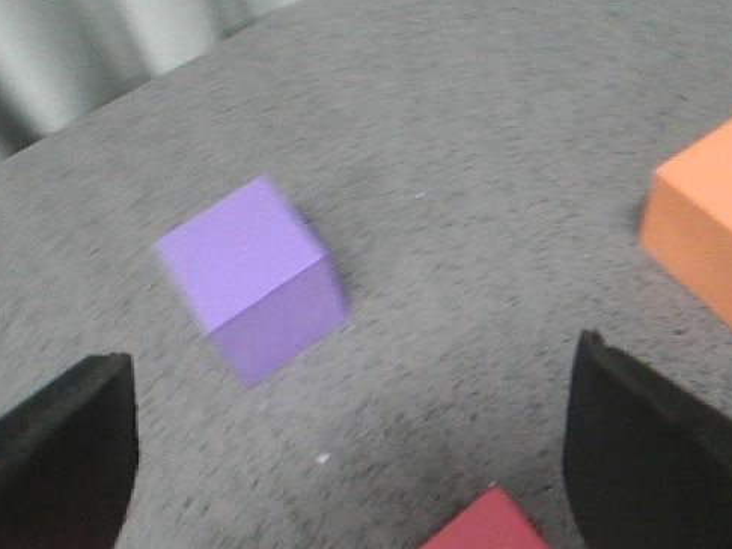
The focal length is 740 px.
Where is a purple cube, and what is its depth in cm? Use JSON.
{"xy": [255, 274], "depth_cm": 32.6}
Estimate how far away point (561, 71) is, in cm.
43.7
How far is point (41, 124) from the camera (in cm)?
50.9
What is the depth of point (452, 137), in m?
0.425
